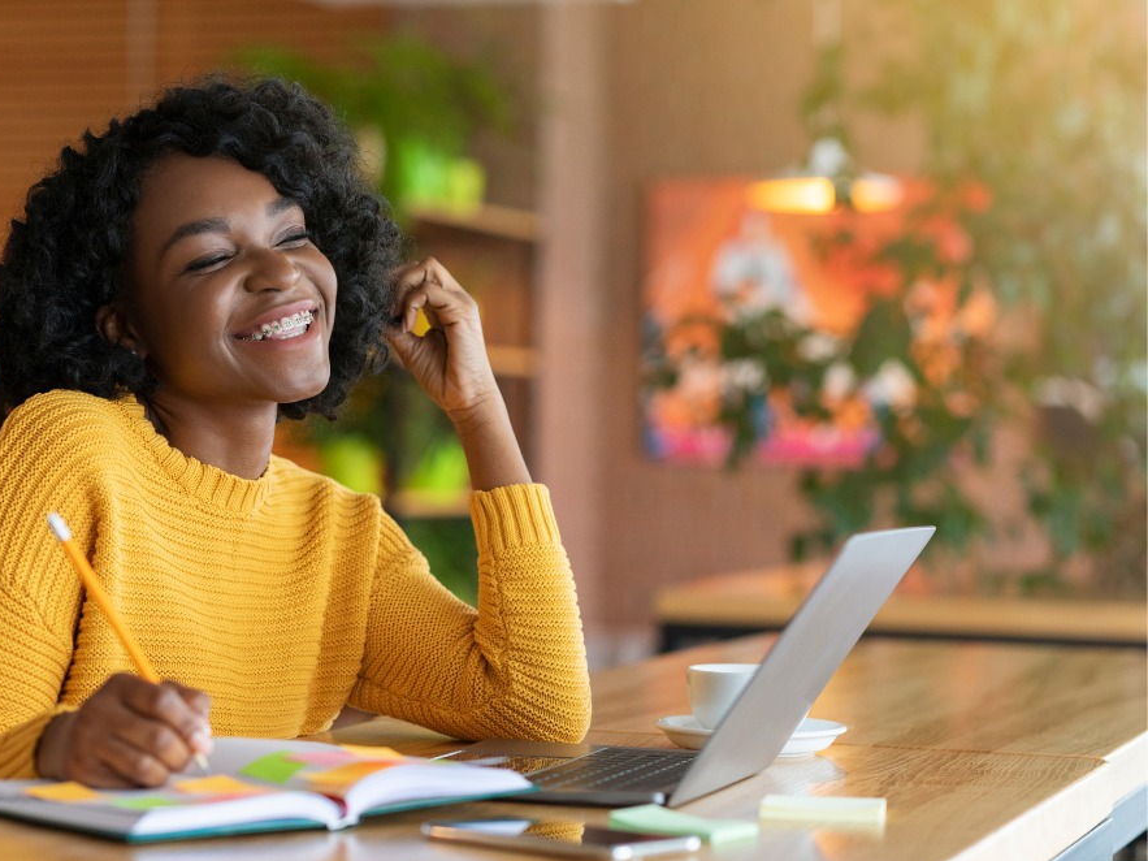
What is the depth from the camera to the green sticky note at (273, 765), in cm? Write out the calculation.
Edge pixels: (240, 772), (305, 764)
Physical size across the view ≈ 3.7 cm
Size in the image = √((305 − 240)² + (772 − 764)²) = 65 px
Focal length ≈ 3320 px
Distance = focal length × physical size ÷ size in the image = 3320 × 3.7 ÷ 65 = 189.0 cm
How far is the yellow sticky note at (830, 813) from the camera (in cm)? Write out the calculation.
Edge pixels: (759, 808), (887, 814)
Physical size across the view ≈ 7.4 cm
Size in the image = √((887 − 759)² + (814 − 808)²) = 128 px
Distance = focal length × physical size ÷ size in the image = 3320 × 7.4 ÷ 128 = 191.9 cm
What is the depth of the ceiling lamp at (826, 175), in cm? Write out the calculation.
Edge pixels: (748, 189), (904, 188)
Physical size across the view ≈ 31.9 cm
Size in the image = √((904 − 748)² + (189 − 188)²) = 156 px
Distance = focal length × physical size ÷ size in the image = 3320 × 31.9 ÷ 156 = 678.9 cm
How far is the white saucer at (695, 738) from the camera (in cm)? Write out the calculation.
Edge pixels: (656, 726), (847, 730)
Physical size across the view ≈ 12.6 cm
Size in the image = √((847 − 656)² + (730 − 726)²) = 191 px
Distance = focal length × physical size ÷ size in the image = 3320 × 12.6 ÷ 191 = 219.0 cm
